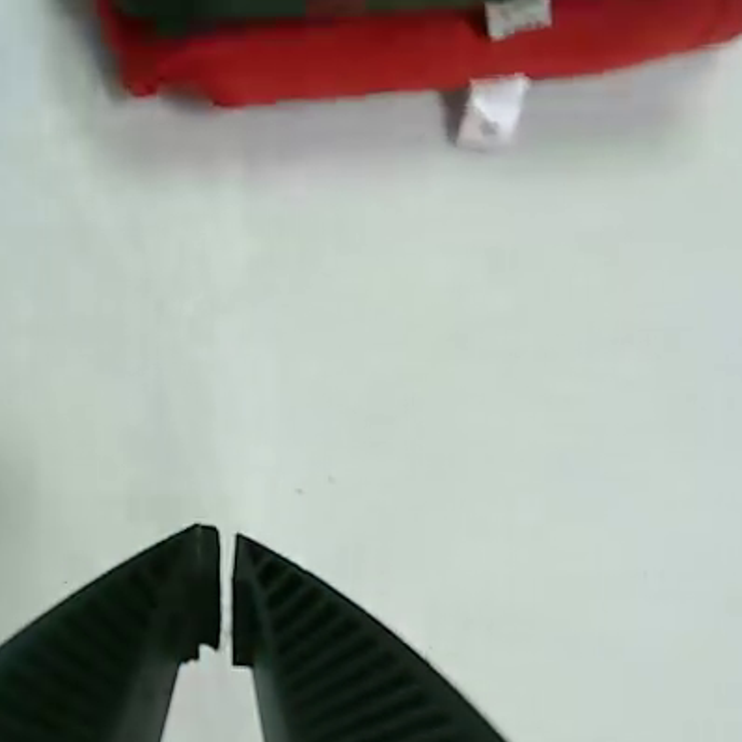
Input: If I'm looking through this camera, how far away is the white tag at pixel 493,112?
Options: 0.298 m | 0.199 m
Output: 0.199 m
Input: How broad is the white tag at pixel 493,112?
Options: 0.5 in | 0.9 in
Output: 0.5 in
